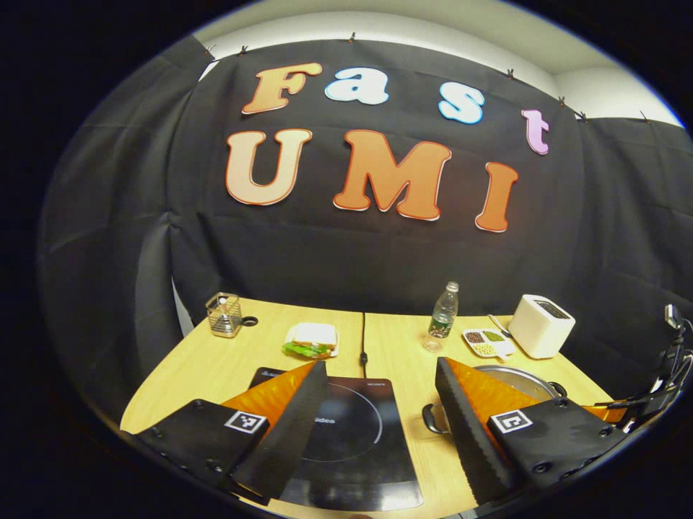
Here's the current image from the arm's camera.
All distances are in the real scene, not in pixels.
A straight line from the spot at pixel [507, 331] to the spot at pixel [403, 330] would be 40.1 centimeters long.
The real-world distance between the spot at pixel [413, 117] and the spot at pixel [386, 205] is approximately 36.7 centimeters.
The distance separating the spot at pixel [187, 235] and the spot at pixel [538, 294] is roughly 154.0 centimeters.
